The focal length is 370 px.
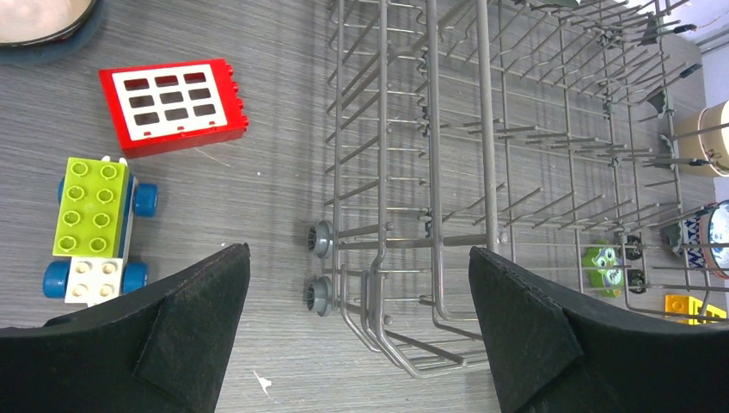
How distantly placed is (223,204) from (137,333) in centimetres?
27.3

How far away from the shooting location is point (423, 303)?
0.395 metres

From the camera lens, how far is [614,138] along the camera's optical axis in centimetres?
54.7

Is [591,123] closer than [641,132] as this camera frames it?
Yes

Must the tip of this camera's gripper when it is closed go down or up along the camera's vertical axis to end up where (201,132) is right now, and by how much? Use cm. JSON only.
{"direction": "up", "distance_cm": 8.0}

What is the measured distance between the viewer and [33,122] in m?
0.287

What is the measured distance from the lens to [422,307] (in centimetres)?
40.0

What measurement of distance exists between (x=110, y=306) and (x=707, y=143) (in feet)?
2.481

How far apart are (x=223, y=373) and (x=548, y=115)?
21.18 inches

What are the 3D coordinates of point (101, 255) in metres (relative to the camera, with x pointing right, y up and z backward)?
(-0.169, -0.030, -0.237)

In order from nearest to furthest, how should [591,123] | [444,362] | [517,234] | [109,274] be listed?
1. [444,362]
2. [109,274]
3. [517,234]
4. [591,123]

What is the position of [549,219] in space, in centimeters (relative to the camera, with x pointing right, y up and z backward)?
(24.5, -1.4, -48.9)

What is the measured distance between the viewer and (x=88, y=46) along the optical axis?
0.310 m

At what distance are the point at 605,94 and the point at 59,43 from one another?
2.195 ft

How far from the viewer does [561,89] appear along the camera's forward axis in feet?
1.780

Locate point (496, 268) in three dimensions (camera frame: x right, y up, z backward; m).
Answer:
(0.042, -0.019, -0.118)

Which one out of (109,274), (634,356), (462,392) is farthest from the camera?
(462,392)

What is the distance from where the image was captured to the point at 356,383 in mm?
359

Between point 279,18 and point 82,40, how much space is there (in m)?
0.179

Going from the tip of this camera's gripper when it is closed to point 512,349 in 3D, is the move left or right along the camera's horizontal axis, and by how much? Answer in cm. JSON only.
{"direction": "right", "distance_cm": 4.5}

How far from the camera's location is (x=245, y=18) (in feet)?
1.205

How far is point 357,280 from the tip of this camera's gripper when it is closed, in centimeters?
22.6

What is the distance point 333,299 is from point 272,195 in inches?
4.45

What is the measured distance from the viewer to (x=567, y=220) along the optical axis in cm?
50.8

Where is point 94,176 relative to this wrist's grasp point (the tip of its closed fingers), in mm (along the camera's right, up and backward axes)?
(-174, 39, -92)

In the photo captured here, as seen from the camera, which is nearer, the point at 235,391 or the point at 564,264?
the point at 235,391
